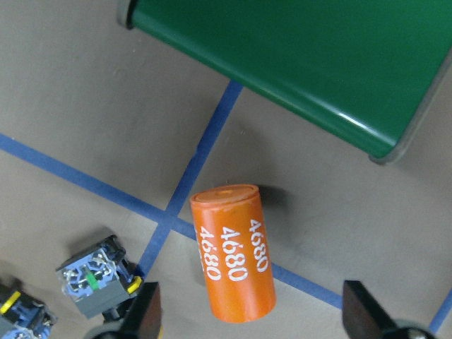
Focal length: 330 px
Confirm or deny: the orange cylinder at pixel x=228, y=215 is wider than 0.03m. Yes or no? Yes
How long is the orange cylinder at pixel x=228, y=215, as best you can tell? Approximately 0.087m
